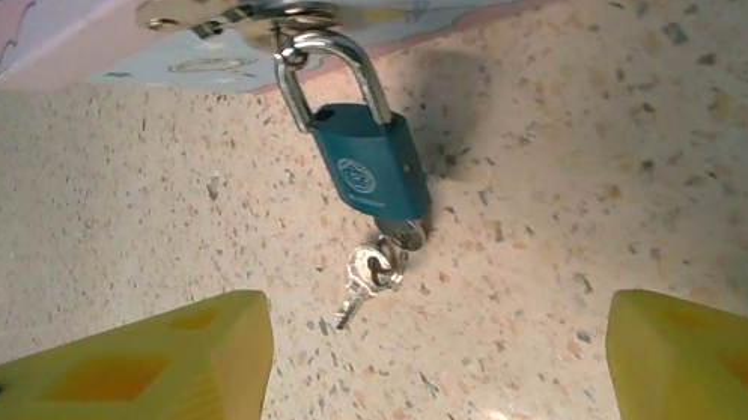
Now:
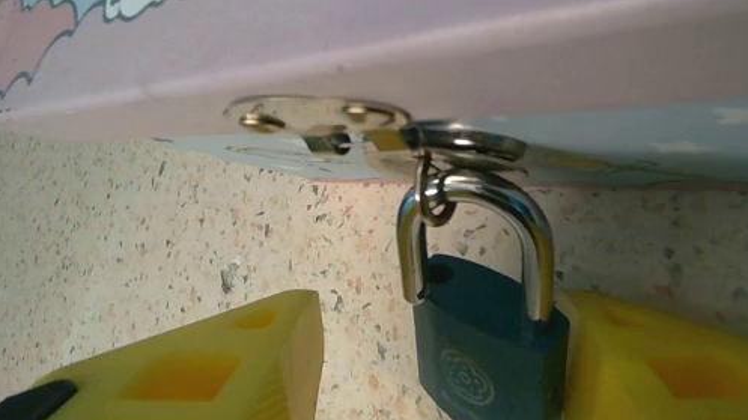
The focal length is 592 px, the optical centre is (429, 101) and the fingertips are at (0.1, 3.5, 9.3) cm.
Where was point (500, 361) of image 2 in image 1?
[368, 155]
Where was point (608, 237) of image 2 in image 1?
[447, 70]
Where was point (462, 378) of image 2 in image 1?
[354, 177]
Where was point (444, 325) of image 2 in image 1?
[332, 143]
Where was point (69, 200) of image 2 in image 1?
[78, 175]
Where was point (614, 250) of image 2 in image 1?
[452, 78]
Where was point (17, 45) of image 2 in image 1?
out of view
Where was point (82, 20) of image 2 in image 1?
out of view
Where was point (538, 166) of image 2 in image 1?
[368, 26]
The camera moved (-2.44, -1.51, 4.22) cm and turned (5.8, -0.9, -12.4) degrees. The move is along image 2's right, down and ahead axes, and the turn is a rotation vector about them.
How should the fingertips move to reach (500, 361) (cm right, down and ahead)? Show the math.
Match in image 1: (368, 155)
Lens distortion: small
With the camera's turn undone = (368, 155) rotated by (-5.8, 0.9, 12.4) degrees = (360, 202)
Parallax in y = 202 − 361 = -159 px
Pixels from centre = 202 − 101 = 101 px
Depth = (focal length × move down − pixels from centre × move ahead) ÷ parallax = (592 × (-1.51) − 101 × 4.22) ÷ (-159) = (-893.92 − 426.22) ÷ (-159) = -1320.14 ÷ (-159) = 8.3 cm
Right of the camera = (x − centre x) × depth ÷ focal length = (500 − 429) × 8.3 ÷ 592 = 1.0 cm
Down from the camera = (y − centre y) × depth ÷ focal length = (361 − 101) × 8.3 ÷ 592 = 3.6 cm
From the fingertips = (right, down, depth) − fingertips = (1.0, 3.6, 8.3) − (0.1, 3.5, 9.3) = (0.9, 0.1, -1.0) cm
Would the fingertips close on that exact spot? yes
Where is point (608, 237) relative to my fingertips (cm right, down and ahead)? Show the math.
Match in image 1: (447, 70)
Lens distortion: small
With the camera's turn undone = (447, 70) rotated by (-5.8, 0.9, 12.4) degrees = (456, 135)
Parallax in x = 456 − 608 = -152 px
Pixels from centre = 456 − 429 = 27 px
Depth = (focal length × move right − pixels from centre × move ahead) ÷ parallax = (592 × (-2.44) − 27 × 4.22) ÷ (-152) = (-1444.48 − 113.94) ÷ (-152) = -1558.42 ÷ (-152) = 10.3 cm
Right of the camera = (x − centre x) × depth ÷ focal length = (608 − 429) × 10.3 ÷ 592 = 3.1 cm
Down from the camera = (y − centre y) × depth ÷ focal length = (237 − 101) × 10.3 ÷ 592 = 2.4 cm
From the fingertips = (right, down, depth) − fingertips = (3.1, 2.4, 10.3) − (0.1, 3.5, 9.3) = (3.0, -1.1, 1.0) cm
Would the fingertips close on that exact spot? maybe
